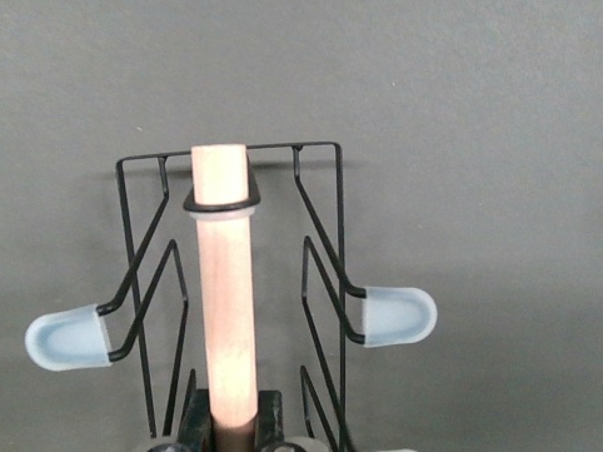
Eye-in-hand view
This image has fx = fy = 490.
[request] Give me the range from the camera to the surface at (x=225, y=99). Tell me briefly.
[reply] Maybe 13.0 inches.
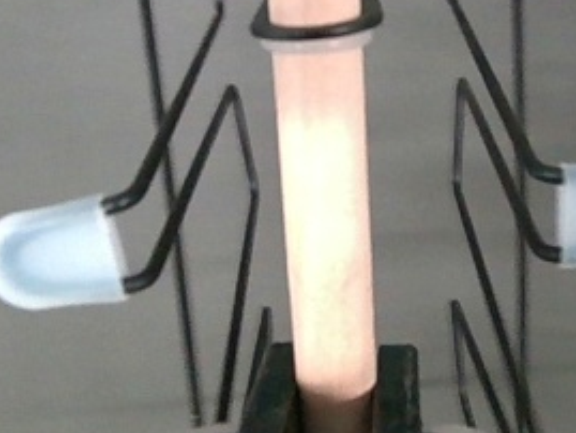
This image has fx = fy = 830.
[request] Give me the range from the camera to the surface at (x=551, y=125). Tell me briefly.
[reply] Maybe 16.0 inches.
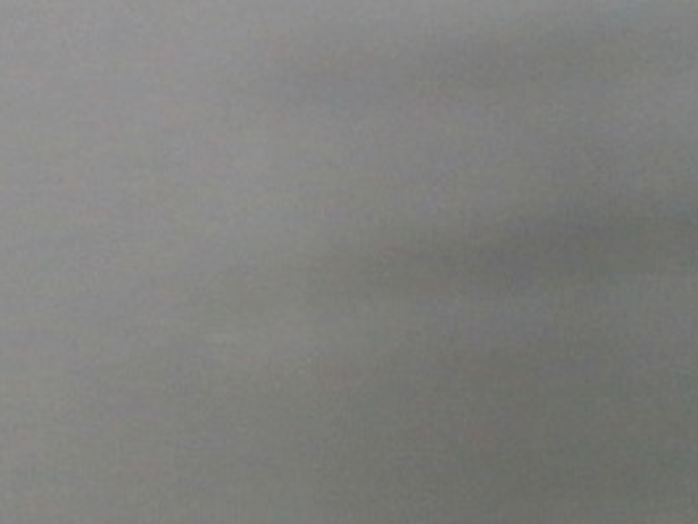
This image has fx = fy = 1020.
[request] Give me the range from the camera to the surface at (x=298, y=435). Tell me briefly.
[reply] Maybe 23.7 inches.
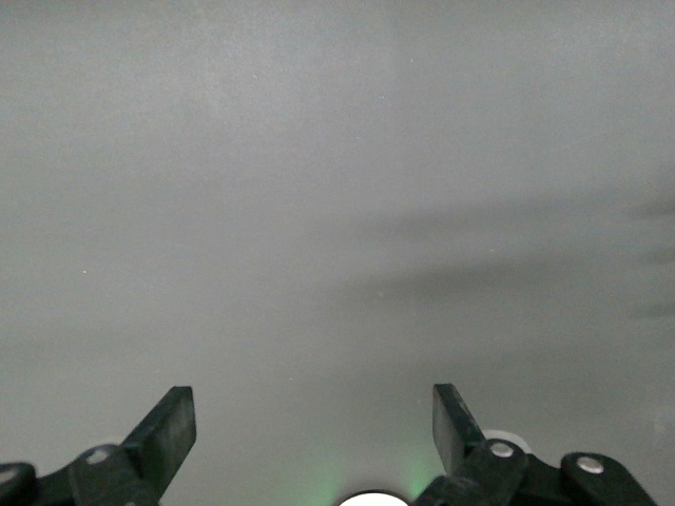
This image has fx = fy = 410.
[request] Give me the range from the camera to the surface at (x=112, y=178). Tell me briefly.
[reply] Maybe 20.0 inches.
